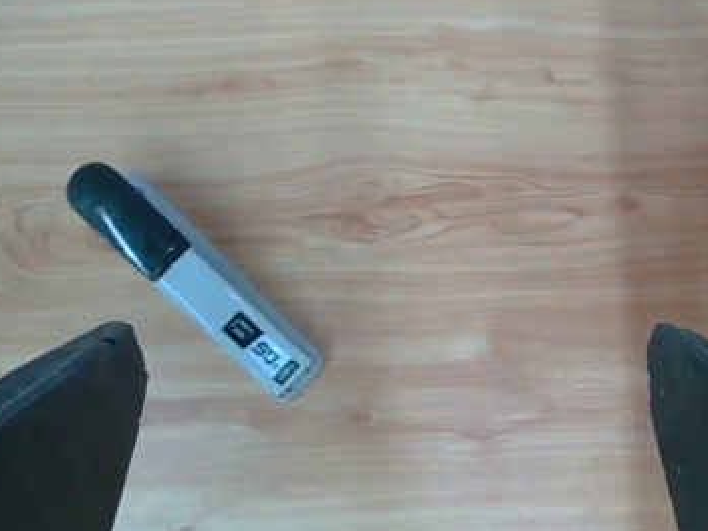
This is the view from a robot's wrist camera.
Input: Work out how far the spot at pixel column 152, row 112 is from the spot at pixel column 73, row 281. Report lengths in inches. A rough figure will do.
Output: Roughly 4 in.
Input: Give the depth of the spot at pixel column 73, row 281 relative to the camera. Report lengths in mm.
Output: Estimated at 466 mm.
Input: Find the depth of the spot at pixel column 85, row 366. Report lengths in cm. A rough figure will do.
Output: 13 cm.
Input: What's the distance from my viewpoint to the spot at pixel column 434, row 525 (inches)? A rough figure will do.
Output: About 17 in.
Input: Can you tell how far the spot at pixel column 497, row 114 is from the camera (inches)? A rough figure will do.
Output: That's 19 in.
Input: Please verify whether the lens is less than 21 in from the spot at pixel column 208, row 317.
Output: yes
